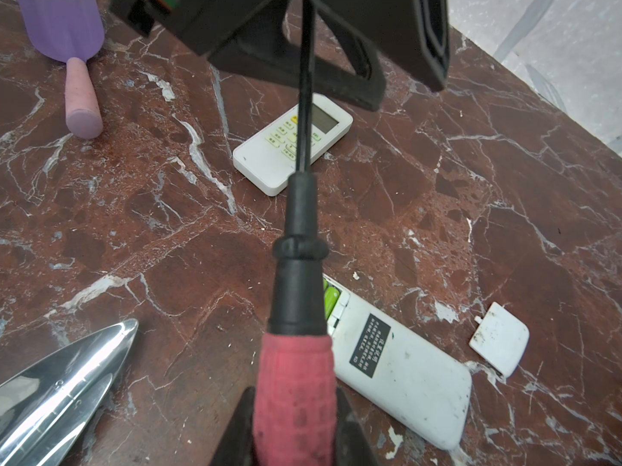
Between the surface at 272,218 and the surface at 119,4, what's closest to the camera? surface at 119,4
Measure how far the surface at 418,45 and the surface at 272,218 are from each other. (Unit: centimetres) 18.4
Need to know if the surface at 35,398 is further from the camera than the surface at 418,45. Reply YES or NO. YES
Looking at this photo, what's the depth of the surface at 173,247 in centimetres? 22.2
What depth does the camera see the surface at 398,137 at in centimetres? 34.0
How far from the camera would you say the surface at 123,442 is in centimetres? 16.1
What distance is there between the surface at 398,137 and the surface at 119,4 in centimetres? 30.5
